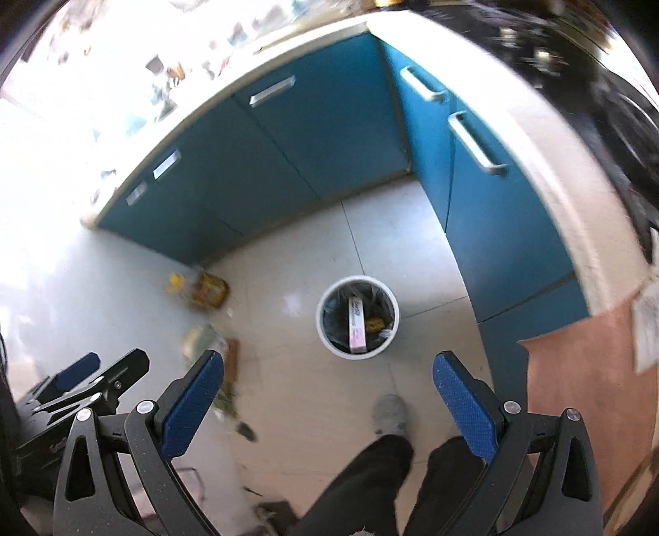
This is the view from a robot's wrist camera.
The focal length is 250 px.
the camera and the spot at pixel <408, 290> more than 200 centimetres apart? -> No.
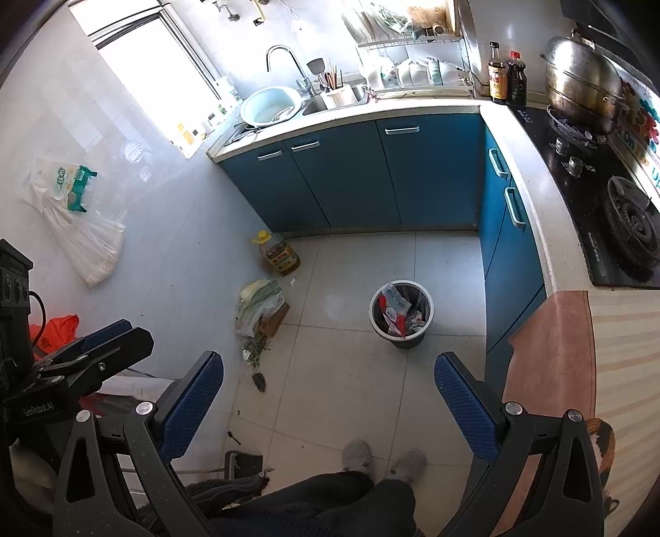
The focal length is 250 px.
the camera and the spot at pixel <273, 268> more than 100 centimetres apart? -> Yes.
